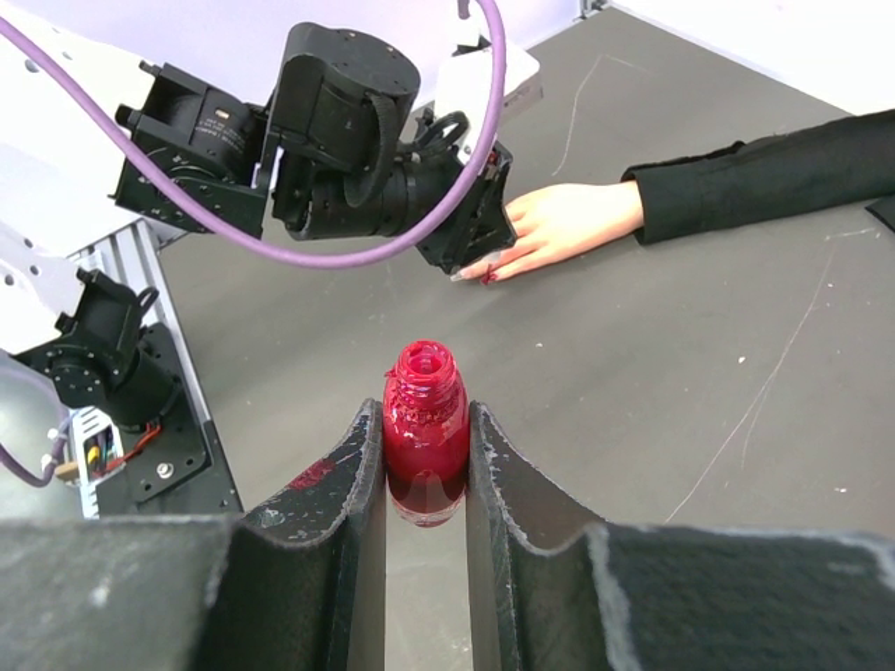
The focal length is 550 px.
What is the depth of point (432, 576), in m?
0.39
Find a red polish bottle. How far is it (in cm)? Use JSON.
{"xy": [424, 401], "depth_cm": 11.7}
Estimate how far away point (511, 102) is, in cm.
33.3
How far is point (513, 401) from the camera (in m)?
0.46
